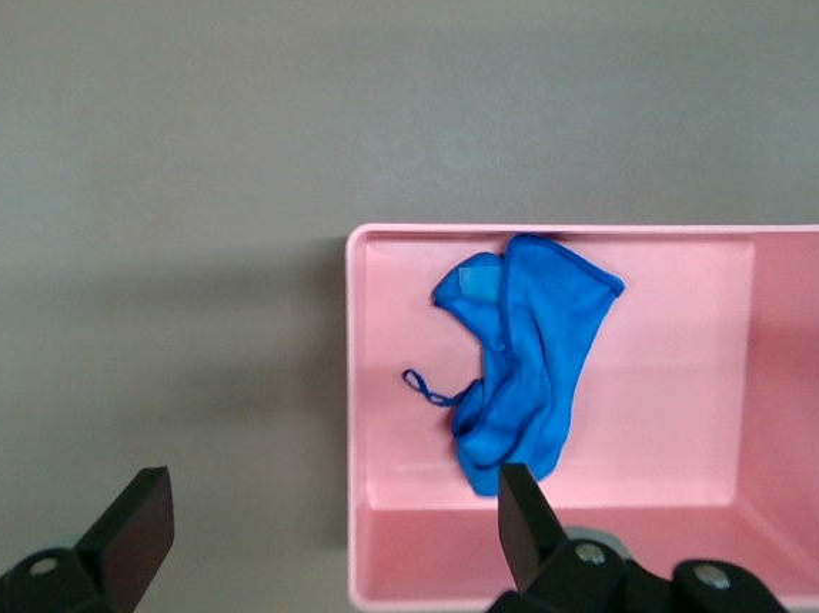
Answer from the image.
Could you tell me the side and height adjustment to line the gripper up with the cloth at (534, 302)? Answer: 128 mm right and 12 mm up
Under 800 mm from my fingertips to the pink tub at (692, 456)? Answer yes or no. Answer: yes
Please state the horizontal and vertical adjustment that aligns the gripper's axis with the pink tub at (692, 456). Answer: 270 mm right and 119 mm down
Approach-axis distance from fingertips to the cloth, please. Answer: 229 mm
